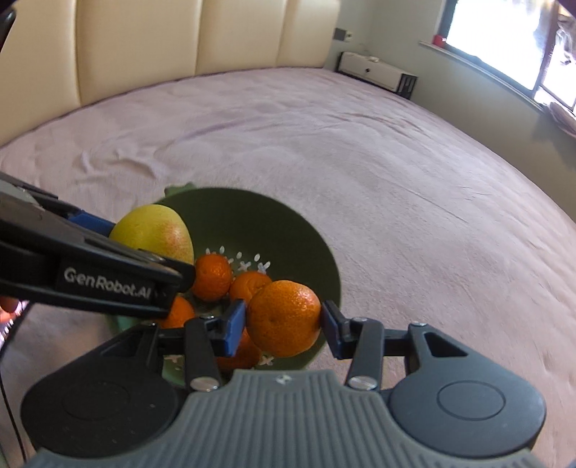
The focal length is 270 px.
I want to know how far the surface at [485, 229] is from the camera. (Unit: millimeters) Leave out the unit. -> 467
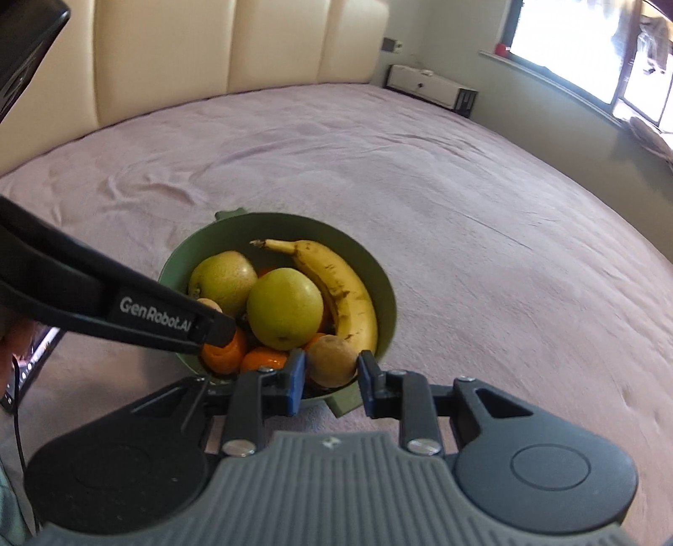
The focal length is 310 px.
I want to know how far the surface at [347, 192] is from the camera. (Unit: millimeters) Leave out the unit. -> 528
